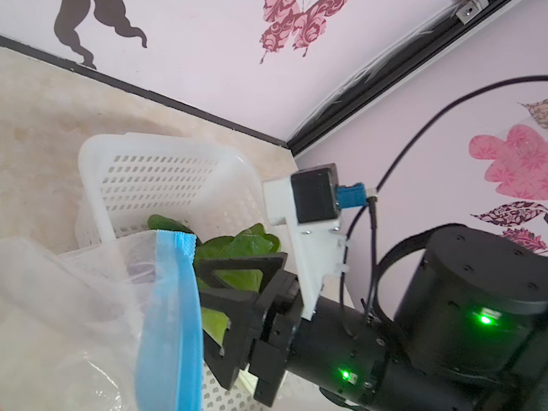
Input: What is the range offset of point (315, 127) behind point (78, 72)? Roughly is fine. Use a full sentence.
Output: From the viewpoint, point (315, 127) is farther than point (78, 72) by approximately 453 mm.
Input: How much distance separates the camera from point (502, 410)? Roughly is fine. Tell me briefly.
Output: Measured from the camera, point (502, 410) is 240 mm away.
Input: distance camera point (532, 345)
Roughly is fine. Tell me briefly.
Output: From the lens, point (532, 345) is about 218 mm away.
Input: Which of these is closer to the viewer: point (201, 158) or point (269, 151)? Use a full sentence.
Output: Comparing how far point (201, 158) and point (269, 151) are from the camera, the nearer is point (201, 158).
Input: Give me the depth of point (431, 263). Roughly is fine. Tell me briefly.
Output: The camera sees point (431, 263) at a depth of 221 mm.
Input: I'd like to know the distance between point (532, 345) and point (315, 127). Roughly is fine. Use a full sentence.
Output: In the real scene, point (532, 345) and point (315, 127) are separated by 771 mm, point to point.
